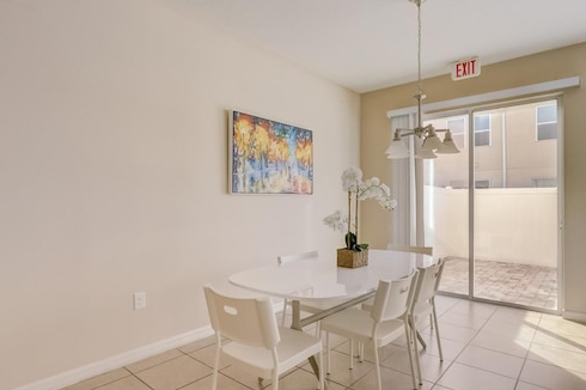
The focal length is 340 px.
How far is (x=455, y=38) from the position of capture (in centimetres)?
317

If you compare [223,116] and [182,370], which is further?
[223,116]

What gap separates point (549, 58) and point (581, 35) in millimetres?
315

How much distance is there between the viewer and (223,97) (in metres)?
3.10

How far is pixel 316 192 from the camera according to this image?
4113 mm

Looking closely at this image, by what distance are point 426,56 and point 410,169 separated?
137 cm

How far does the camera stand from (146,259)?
257cm

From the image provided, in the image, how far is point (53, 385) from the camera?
6.92 ft

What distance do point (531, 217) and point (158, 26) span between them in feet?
13.3

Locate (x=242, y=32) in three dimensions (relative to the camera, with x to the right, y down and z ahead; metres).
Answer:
(-0.46, -1.48, 3.11)

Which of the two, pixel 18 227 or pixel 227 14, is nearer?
pixel 18 227

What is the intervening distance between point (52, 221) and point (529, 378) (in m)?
3.25

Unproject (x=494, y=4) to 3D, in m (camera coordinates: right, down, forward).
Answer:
(1.57, -1.48, 2.61)

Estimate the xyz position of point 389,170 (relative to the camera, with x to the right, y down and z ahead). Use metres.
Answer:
(1.31, -0.33, 4.55)

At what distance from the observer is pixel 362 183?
2.34m

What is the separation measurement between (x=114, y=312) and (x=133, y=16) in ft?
7.10

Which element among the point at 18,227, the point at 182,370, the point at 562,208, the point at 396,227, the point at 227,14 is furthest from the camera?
the point at 396,227

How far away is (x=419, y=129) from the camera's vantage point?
228 centimetres

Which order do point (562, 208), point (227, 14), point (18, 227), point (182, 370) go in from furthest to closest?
point (562, 208) → point (227, 14) → point (182, 370) → point (18, 227)

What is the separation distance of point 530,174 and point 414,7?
7.30 ft

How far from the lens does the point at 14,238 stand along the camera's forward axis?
2001mm

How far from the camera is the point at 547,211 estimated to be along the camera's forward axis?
3.49 m

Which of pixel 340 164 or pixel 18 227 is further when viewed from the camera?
pixel 340 164
